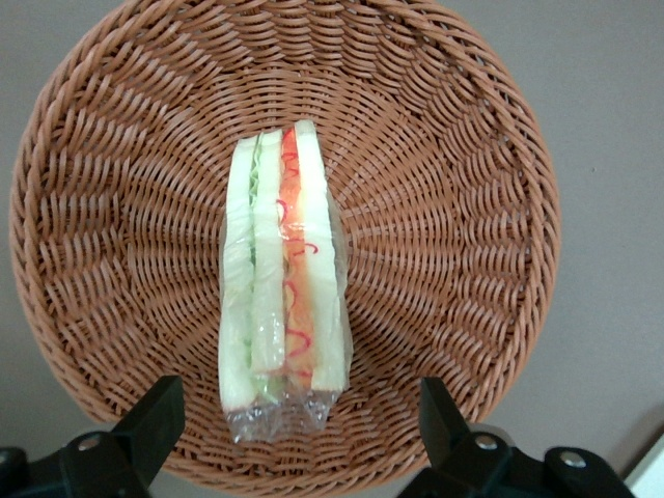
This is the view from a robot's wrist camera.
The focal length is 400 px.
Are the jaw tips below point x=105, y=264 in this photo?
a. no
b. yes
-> b
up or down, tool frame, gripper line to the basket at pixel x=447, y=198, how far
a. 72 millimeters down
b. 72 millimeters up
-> b
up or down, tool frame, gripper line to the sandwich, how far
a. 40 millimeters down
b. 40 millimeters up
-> b
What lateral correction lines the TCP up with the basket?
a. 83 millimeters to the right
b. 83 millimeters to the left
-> a
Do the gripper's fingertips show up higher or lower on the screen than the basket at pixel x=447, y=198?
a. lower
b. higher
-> a
